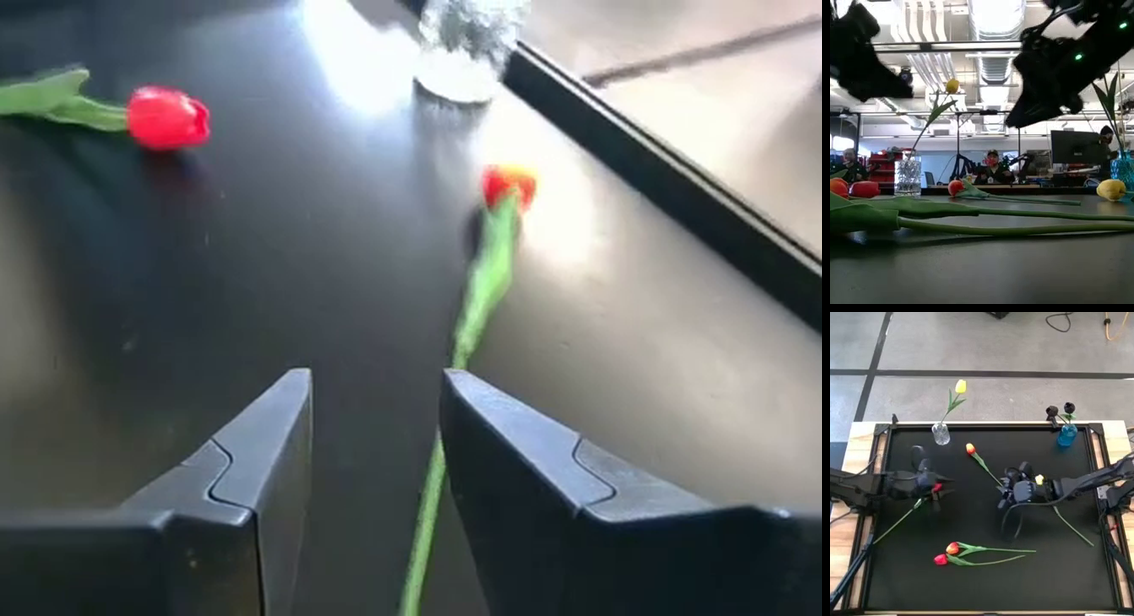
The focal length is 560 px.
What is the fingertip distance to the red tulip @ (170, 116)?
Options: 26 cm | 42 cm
26 cm
